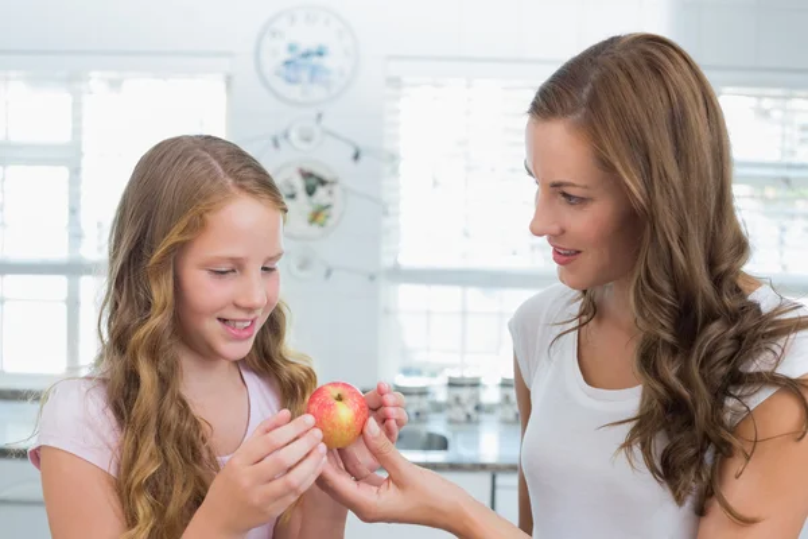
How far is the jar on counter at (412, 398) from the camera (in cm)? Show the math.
Edges: (399, 375), (422, 422)
True size ≈ 21.4 cm
Apparent size = sqrt((422 - 399)^2 + (422 - 375)^2) = 52 px
Focal length ≈ 870 px
Distance = focal length * true size / apparent size = 870 * 21.4 / 52 = 358.0 cm
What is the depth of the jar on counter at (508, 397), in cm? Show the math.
Edges: (507, 377), (509, 422)
True size ≈ 18.4 cm
Apparent size = sqrt((509 - 507)^2 + (422 - 377)^2) = 45 px
Distance = focal length * true size / apparent size = 870 * 18.4 / 45 = 355.7 cm
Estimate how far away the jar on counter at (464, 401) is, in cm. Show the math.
Edges: (464, 375), (464, 422)
True size ≈ 19.3 cm
Apparent size = 422 - 375 = 47 px
Distance = focal length * true size / apparent size = 870 * 19.3 / 47 = 357.3 cm
